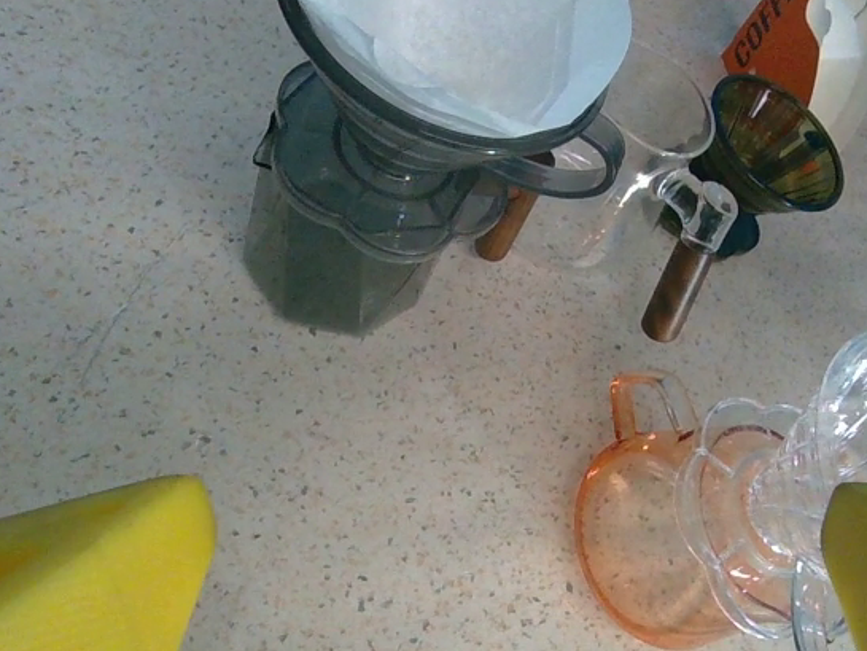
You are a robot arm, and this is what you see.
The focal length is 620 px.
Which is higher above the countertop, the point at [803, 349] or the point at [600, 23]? point at [600, 23]
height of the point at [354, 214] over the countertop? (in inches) 3.9
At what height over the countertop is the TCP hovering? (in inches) 8.0
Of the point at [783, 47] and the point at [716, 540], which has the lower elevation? point at [783, 47]
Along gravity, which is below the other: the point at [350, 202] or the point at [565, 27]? point at [350, 202]
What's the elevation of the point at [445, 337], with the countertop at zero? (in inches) 0.0
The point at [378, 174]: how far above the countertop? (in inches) 4.0
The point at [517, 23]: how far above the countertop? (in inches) 6.5
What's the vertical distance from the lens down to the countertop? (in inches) 11.5
